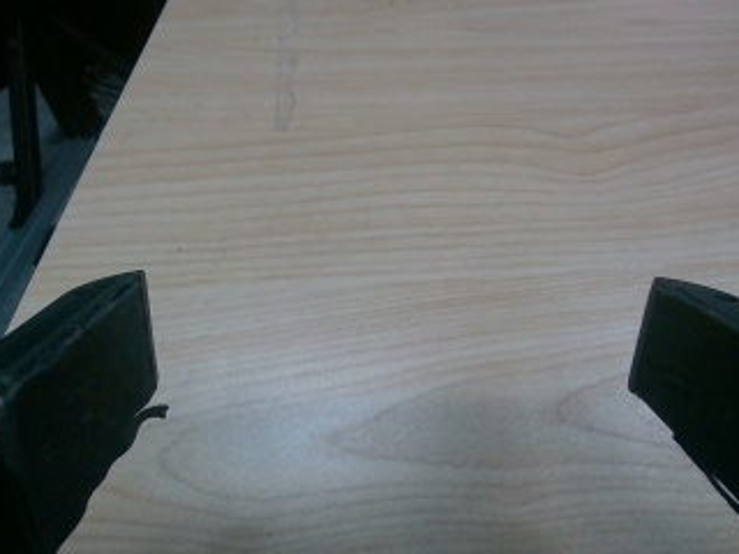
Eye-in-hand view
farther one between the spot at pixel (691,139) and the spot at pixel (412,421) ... spot at pixel (691,139)
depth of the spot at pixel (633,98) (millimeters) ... 233
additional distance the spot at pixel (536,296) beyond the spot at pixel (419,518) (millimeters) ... 43
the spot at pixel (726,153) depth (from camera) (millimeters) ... 203
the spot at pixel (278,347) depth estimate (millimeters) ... 144
